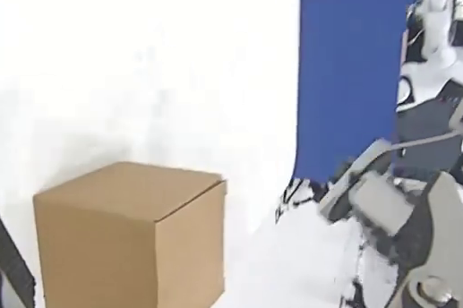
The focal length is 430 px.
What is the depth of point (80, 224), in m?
0.225
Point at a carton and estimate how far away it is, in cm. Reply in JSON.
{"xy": [131, 255], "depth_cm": 21.5}
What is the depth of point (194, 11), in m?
0.372
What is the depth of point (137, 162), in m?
0.324
